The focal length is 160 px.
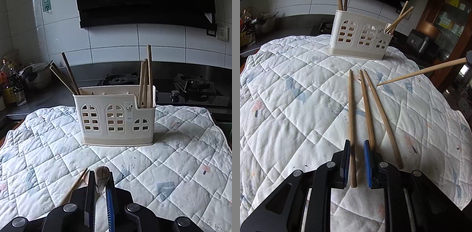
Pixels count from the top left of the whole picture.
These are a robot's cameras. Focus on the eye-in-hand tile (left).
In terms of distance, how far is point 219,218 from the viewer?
0.212 meters

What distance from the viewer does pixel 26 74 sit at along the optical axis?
2.819 feet

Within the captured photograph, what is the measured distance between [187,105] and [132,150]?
1.413 feet

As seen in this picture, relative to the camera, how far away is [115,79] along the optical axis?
95.3cm

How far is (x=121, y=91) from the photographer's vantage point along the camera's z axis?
42.3 cm

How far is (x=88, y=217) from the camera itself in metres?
0.067

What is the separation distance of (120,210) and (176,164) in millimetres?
317

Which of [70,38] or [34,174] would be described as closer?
[34,174]

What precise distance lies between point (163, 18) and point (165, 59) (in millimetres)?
299

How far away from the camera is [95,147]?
43.0cm

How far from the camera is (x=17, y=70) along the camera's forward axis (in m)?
1.038

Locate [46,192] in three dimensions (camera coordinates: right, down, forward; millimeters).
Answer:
(-145, 158, 295)

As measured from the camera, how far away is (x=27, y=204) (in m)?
0.259

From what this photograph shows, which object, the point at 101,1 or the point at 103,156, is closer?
the point at 103,156

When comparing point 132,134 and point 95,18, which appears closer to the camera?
point 132,134

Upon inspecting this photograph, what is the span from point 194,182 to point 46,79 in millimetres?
1060

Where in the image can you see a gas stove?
(192, 88)

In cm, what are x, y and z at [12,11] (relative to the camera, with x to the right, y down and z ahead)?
(-79.9, -90.5, 94.5)

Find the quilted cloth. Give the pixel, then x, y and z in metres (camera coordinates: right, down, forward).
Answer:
[192,162], at (0.186, 0.105, 0.353)
